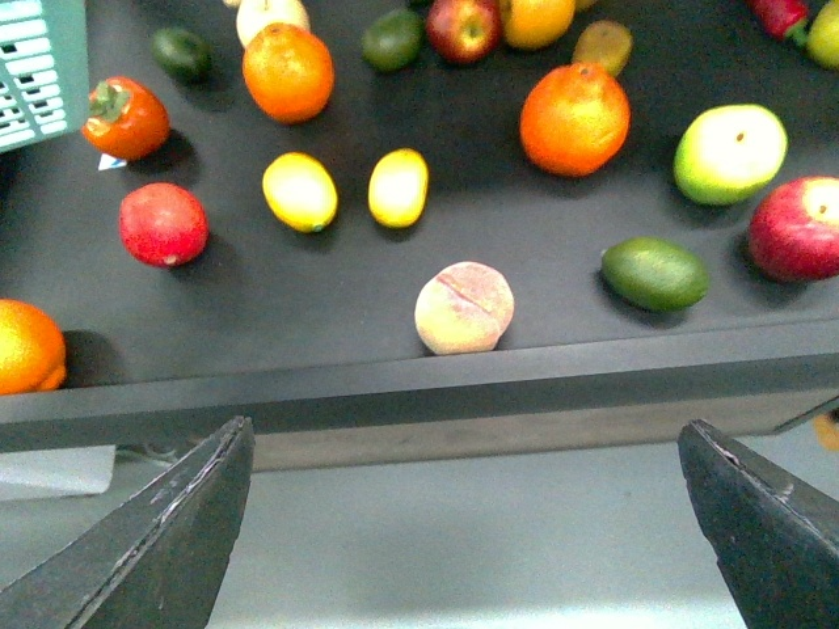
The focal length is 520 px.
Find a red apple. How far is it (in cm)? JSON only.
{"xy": [796, 229], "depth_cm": 38.0}
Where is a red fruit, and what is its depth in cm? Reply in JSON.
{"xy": [164, 223], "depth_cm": 45.6}
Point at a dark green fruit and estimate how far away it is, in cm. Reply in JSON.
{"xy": [654, 274], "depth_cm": 39.5}
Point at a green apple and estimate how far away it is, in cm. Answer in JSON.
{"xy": [730, 153], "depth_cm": 41.9}
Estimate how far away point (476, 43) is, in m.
0.545
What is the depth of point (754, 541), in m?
0.079
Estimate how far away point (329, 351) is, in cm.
44.9
